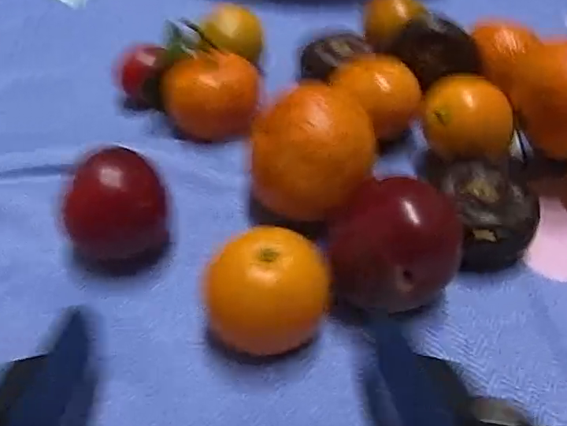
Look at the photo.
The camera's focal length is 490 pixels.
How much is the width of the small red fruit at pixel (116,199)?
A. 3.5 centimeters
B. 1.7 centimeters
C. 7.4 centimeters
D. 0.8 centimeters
A
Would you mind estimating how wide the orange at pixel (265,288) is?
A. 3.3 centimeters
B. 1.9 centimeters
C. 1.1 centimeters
A
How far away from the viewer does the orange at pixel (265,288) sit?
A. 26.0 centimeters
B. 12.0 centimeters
B
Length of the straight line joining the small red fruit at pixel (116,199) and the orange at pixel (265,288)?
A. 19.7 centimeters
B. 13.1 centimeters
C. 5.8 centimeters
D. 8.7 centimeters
C
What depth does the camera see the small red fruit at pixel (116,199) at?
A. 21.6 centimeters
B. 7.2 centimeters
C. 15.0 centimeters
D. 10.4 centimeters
C
